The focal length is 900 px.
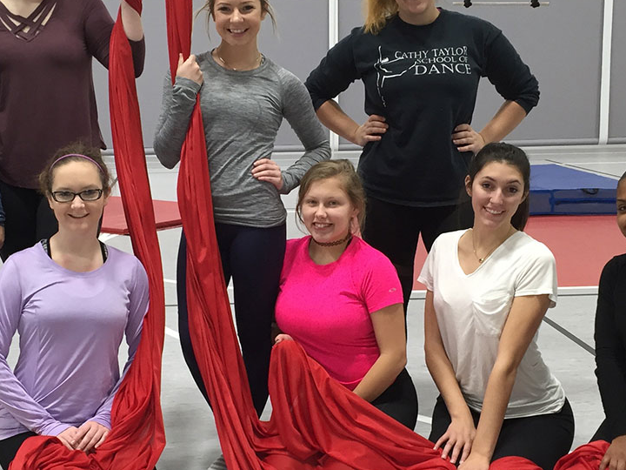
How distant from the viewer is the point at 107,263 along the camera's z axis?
220 cm

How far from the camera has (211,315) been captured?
85.0 inches

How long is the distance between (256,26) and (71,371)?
3.09 ft

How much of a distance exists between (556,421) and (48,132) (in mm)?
1490

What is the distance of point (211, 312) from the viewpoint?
7.07 ft

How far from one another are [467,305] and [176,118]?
32.7 inches

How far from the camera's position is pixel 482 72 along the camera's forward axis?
2.57 meters

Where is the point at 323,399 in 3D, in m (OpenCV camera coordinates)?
(0.02, 0.38, 2.07)

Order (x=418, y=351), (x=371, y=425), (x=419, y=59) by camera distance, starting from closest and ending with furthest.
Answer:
1. (x=371, y=425)
2. (x=419, y=59)
3. (x=418, y=351)

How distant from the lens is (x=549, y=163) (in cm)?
830

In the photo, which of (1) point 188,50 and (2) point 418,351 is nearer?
(1) point 188,50

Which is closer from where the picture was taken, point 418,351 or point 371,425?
point 371,425

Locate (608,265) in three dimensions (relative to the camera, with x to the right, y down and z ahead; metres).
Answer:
(0.69, 0.07, 2.15)

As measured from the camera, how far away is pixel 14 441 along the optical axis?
2073mm

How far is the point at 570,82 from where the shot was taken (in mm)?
10308

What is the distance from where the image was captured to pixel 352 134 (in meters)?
2.62

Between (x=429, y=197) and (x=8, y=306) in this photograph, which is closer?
(x=8, y=306)

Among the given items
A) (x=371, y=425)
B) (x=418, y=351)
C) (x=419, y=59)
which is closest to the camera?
(x=371, y=425)

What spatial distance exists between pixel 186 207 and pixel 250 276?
0.24 meters

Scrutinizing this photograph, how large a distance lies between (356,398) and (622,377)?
2.01ft

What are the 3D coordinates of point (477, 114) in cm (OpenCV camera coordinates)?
(180, -132, 997)

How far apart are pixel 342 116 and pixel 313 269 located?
0.64m

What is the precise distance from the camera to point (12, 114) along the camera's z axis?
2.35 metres
